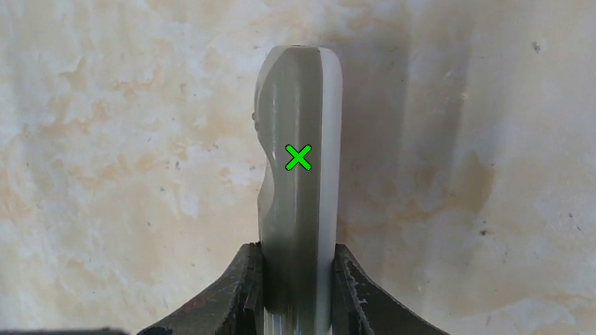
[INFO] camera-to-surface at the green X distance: 12 centimetres
